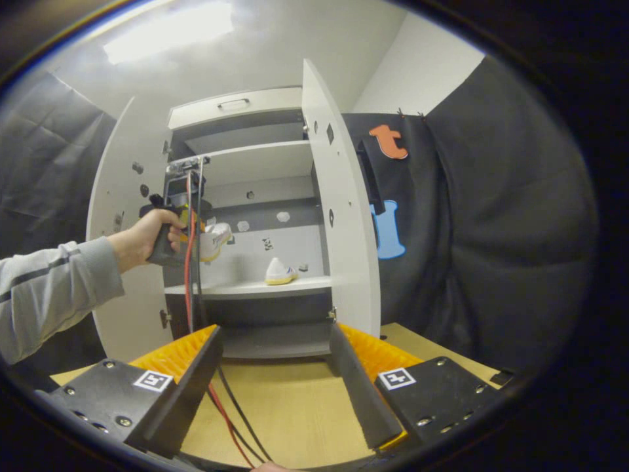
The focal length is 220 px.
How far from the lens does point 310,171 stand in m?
0.820

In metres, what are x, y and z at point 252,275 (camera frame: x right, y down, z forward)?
(-0.242, 0.176, 0.792)

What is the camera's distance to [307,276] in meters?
0.815

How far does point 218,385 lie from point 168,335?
218mm

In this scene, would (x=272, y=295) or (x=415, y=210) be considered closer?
(x=272, y=295)

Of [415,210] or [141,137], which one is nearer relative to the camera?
[141,137]

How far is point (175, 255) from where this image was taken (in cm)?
29.8

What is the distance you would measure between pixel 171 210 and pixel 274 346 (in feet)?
1.527

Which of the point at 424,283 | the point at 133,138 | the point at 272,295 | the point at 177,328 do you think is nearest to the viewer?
the point at 133,138

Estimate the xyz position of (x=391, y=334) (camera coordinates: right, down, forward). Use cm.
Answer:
(36.0, 47.9, 79.0)

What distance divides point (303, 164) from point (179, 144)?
0.494 m

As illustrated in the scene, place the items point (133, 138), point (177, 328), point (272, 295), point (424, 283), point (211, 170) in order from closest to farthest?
point (133, 138) → point (177, 328) → point (211, 170) → point (272, 295) → point (424, 283)

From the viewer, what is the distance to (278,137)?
775 millimetres

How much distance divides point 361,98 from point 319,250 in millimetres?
2244

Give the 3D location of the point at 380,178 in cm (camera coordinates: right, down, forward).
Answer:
(34.8, -33.0, 101.2)

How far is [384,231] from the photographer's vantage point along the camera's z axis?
97.6 centimetres

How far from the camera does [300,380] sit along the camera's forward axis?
46.1cm

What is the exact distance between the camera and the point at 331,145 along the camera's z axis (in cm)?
35.9

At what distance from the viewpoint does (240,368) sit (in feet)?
1.704

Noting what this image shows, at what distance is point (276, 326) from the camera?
0.663 metres

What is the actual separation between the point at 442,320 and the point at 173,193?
1365 millimetres

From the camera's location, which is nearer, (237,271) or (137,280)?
(137,280)

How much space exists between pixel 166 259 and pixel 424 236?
1.068 m
